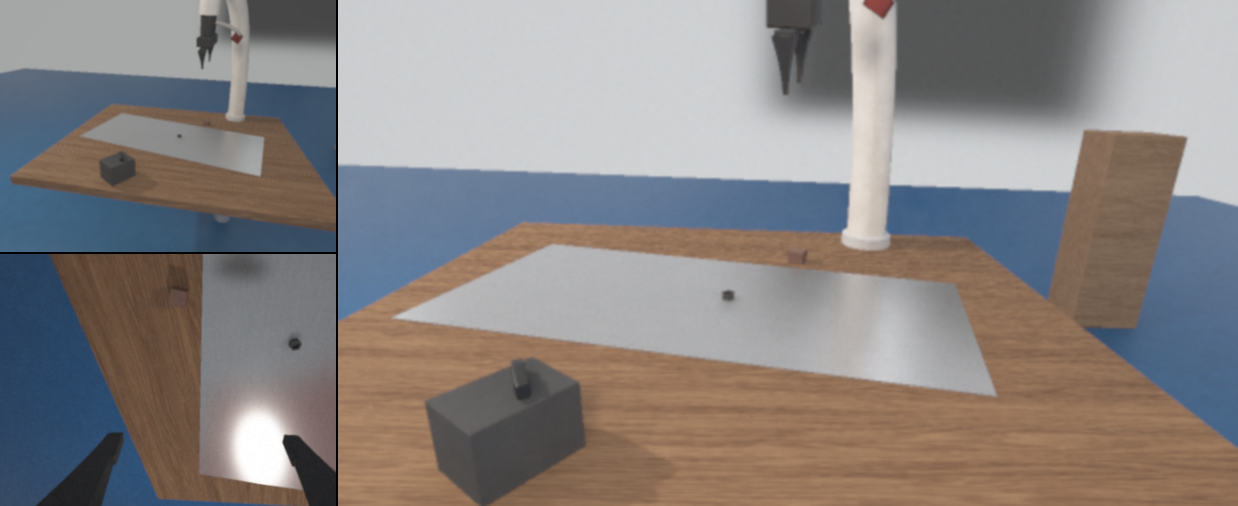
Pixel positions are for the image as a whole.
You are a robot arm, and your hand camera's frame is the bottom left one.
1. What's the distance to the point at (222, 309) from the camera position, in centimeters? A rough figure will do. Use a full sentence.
From where the picture was taken, the point at (222, 309) is about 35 cm away.
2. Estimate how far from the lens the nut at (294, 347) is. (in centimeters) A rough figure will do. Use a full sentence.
From where the picture was taken, the nut at (294, 347) is about 35 cm away.
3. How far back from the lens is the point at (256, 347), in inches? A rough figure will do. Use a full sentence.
The point at (256, 347) has a depth from the camera of 15 in.
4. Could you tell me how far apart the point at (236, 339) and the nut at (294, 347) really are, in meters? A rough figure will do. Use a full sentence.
Going straight from the point at (236, 339) to the nut at (294, 347) covers 0.09 m.
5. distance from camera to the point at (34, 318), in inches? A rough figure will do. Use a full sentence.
Along the camera's viewing axis, the point at (34, 318) is 49 in out.
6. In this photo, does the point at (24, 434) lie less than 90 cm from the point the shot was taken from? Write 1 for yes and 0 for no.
0
